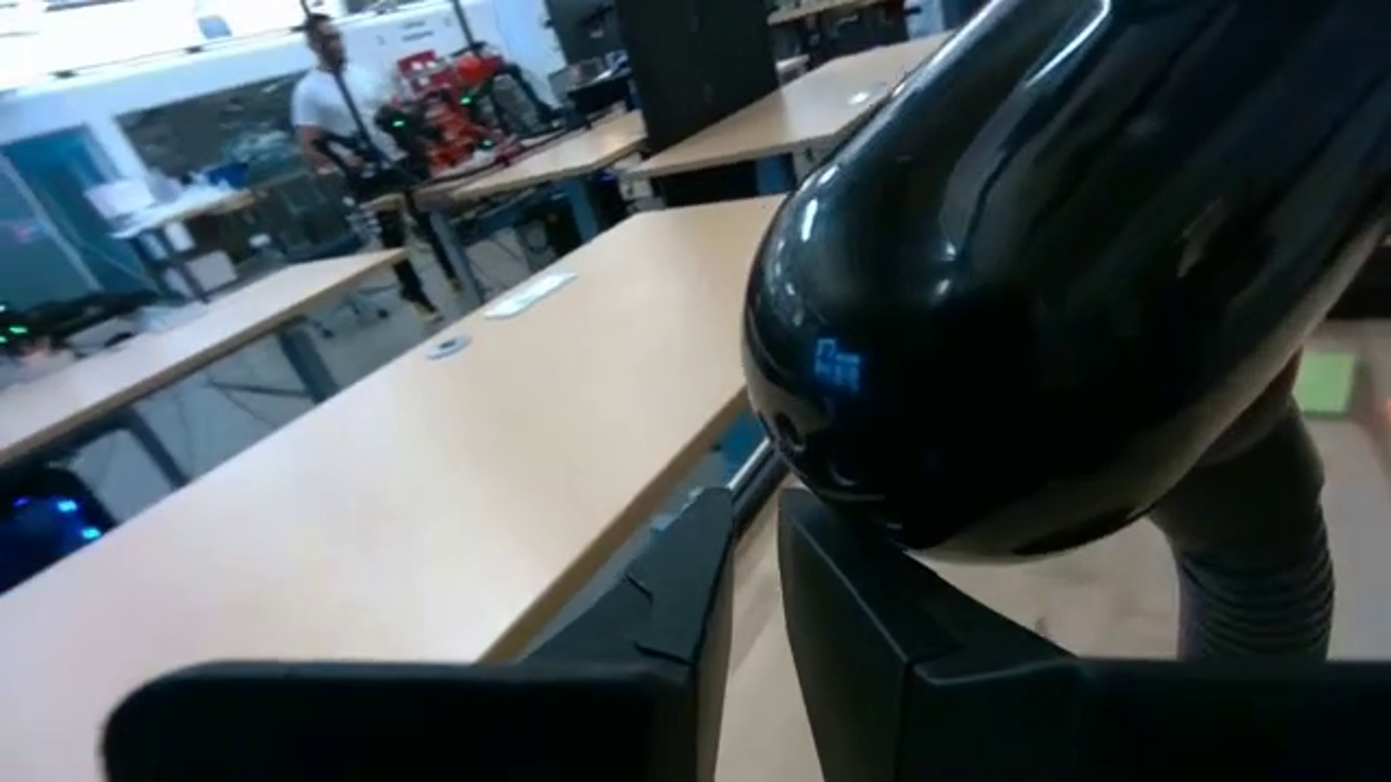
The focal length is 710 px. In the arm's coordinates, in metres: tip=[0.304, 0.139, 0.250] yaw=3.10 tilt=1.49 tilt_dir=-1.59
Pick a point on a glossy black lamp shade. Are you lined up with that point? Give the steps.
Glossy black lamp shade: pixel (1066, 285)
Going straight down, the gripper lands: below the picture
Gap right in the picture ~ 0.042 m
Gap up in the picture ~ -0.015 m (as if seen from straight overhead; perspective puts the point's pixel above the landing spot)
Picture right, in the arm's axes = (cos(yaw), sin(yaw)) = (cos(3.10), sin(3.10)) = (-0.999, 0.042)
Picture up, in the arm's axes = (-sin(yaw), cos(yaw)) = (-0.042, -0.999)
Move = gap right * picture right + gap up * picture up = 0.042 * (-0.999, 0.042) + (-0.015) * (-0.042, -0.999) = (-0.041, 0.017) m
Goal = tip + move = (0.304, 0.139) + (-0.041, 0.017) = (0.263, 0.156) m
Distance to move = sqrt((-0.041)**2 + 0.017**2) = 0.044 m
Lined up (within 0.02 m)? 0.044 >= 0.02, so no
